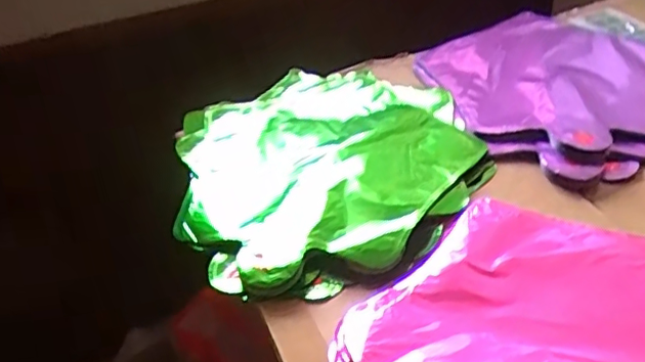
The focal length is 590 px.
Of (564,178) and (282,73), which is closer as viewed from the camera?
(564,178)

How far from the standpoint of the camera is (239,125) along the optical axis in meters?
0.532

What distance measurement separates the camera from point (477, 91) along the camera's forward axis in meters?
0.576

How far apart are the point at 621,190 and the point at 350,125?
22.5 cm

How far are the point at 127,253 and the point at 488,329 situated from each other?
1.775ft

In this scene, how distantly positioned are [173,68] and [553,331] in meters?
0.295

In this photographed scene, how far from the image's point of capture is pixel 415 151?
0.493 metres

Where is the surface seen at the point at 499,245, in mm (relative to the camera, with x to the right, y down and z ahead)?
(118, 44, 394)

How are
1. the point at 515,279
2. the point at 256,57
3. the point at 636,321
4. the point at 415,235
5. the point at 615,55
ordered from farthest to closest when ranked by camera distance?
the point at 615,55 > the point at 256,57 > the point at 415,235 > the point at 515,279 > the point at 636,321

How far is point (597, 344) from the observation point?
1.080 feet

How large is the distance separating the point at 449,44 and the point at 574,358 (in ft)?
1.430

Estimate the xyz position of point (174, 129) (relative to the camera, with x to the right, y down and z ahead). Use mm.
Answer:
(-141, -49, 561)

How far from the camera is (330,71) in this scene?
641mm

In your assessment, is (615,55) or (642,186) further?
(615,55)

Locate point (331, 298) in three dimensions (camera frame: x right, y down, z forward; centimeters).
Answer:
(0.6, 7.7, 38.4)

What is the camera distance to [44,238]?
67.8cm

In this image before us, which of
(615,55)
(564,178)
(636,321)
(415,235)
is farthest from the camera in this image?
(615,55)

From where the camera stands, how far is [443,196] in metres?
0.444

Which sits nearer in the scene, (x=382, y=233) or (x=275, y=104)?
(x=382, y=233)

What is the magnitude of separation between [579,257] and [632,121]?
0.609ft

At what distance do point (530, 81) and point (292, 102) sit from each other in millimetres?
228

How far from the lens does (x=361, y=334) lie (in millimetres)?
346

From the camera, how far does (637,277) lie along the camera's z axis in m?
0.363
